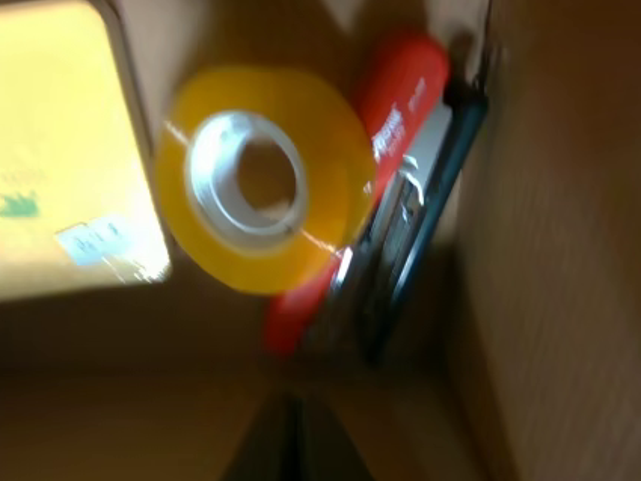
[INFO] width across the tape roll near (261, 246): 0.06m
